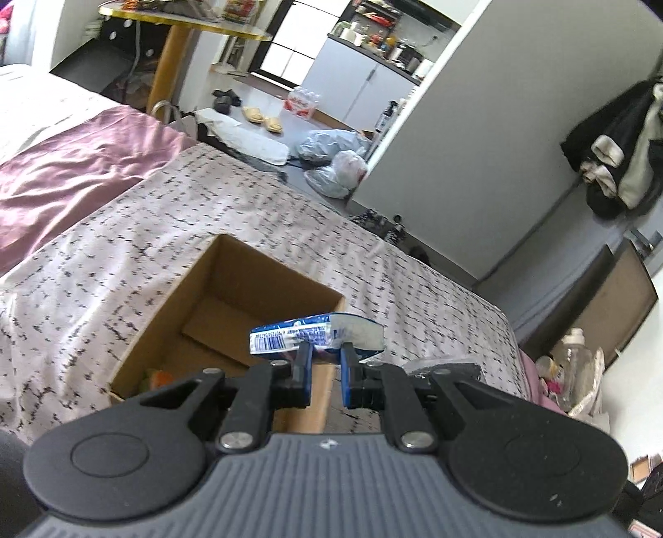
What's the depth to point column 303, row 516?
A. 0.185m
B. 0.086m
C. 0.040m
C

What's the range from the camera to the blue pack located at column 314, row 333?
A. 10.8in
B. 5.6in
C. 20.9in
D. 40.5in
B

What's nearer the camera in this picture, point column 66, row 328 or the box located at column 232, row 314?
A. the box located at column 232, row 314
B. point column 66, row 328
B

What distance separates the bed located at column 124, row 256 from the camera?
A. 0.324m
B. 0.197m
A

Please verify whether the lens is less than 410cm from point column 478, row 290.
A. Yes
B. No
A

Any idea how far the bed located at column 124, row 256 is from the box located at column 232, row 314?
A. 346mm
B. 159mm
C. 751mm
B

